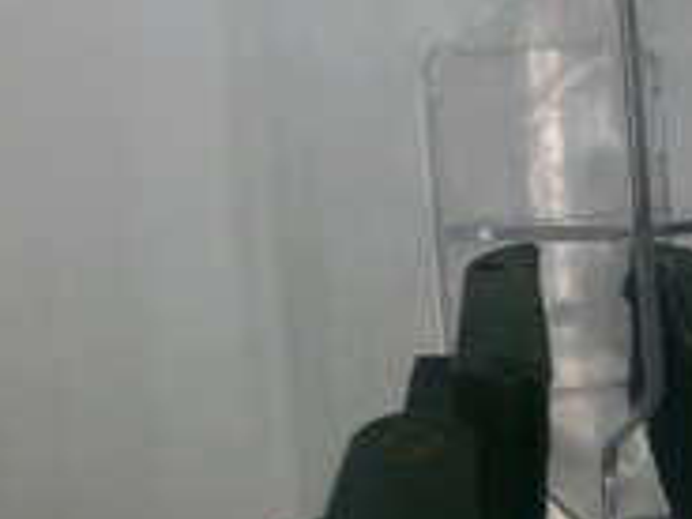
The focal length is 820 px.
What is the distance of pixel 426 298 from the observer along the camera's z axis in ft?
0.61

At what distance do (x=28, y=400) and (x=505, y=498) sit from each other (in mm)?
128

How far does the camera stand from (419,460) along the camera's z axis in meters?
0.07

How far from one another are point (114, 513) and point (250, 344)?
0.04 metres

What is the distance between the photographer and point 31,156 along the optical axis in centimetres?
17.7

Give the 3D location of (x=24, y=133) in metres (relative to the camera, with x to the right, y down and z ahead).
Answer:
(-0.061, -0.025, 0.176)

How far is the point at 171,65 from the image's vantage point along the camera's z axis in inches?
7.04

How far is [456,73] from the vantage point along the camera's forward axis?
0.18m

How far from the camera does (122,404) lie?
0.590 ft

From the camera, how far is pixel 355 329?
18.4cm

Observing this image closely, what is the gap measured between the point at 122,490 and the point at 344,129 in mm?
88

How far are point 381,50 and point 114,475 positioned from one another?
0.346 feet

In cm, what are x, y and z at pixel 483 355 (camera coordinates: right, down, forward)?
(1.4, 1.0, 8.0)

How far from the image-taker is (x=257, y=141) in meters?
0.18

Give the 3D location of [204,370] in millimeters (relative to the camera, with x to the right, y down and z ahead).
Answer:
(-28, 23, 181)

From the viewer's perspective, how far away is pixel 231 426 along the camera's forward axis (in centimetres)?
18.2

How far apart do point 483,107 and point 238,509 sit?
0.10m

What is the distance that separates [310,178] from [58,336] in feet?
0.19
